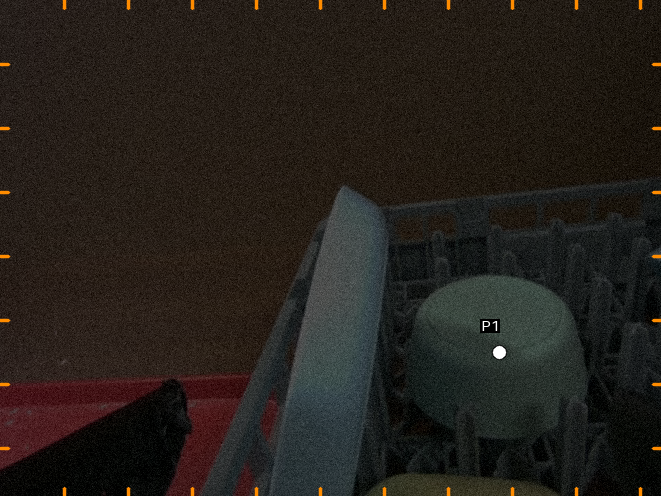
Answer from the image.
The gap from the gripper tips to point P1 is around 16 cm.
